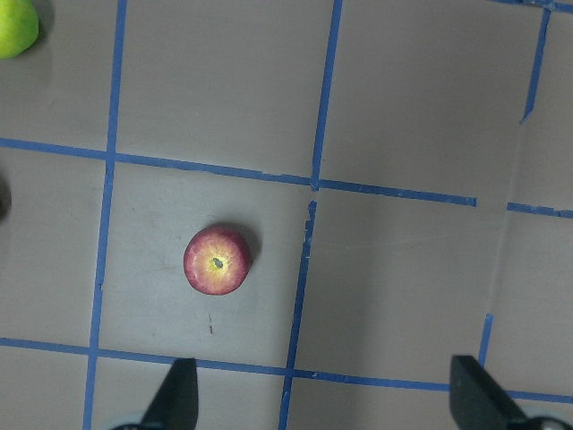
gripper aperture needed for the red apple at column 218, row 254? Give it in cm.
Something like 7.0 cm.
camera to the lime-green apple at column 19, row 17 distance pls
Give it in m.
0.417 m or so.
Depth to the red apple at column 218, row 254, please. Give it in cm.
Close to 43.5 cm.
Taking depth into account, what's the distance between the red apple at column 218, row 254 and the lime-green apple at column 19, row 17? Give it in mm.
Around 313 mm, point to point.
